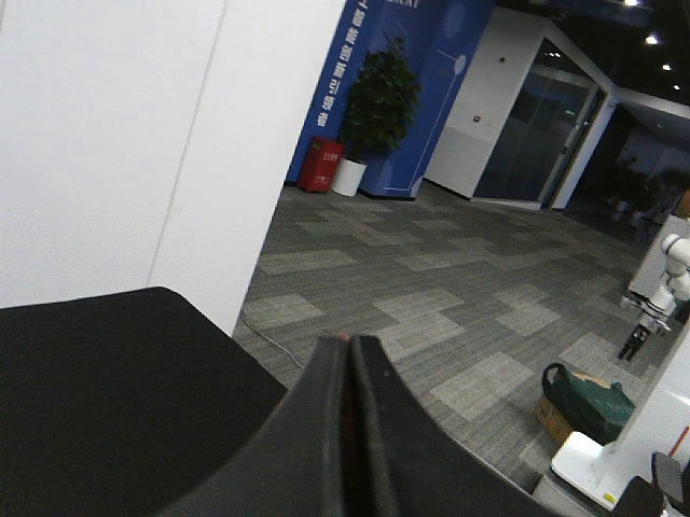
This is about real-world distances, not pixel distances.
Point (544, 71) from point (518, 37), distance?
0.61 meters

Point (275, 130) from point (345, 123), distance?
4.15 meters

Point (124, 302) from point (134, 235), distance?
0.15 meters

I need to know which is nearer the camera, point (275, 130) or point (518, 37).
Point (275, 130)

